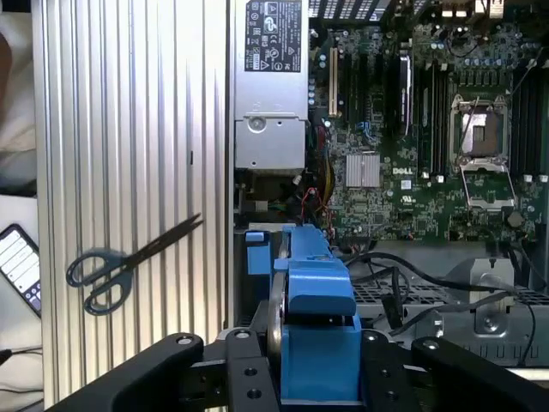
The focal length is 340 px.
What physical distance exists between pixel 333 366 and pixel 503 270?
358 millimetres

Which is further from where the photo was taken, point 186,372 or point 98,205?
point 98,205

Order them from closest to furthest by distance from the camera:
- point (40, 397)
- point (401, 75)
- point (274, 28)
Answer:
point (274, 28)
point (401, 75)
point (40, 397)

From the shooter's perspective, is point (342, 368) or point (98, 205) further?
point (98, 205)

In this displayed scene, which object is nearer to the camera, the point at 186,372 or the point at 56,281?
the point at 186,372

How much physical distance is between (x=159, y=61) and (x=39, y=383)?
0.570 metres

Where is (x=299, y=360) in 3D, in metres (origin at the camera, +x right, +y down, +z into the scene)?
(0.008, 0.047, 0.106)

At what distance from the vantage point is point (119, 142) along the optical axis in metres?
0.470

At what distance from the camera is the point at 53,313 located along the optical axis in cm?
47.7

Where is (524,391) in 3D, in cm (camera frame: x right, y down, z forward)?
(6.5, 4.7, 8.7)

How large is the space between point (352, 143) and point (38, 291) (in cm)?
56.4

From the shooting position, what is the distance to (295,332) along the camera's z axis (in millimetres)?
108

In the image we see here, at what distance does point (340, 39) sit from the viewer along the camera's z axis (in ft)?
1.451

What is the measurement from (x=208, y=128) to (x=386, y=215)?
270 mm

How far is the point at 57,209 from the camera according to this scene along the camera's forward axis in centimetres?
47.1

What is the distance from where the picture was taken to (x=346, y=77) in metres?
0.443

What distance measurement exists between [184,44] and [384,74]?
0.904 ft

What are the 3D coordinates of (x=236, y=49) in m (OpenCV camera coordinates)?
(-0.033, -0.143, 0.300)

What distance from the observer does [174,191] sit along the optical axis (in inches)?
18.56

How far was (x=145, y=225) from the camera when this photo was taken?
47.1 centimetres

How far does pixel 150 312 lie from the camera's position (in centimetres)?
47.4

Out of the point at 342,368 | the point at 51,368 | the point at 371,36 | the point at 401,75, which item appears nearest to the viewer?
the point at 342,368

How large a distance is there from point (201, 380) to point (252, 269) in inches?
8.27
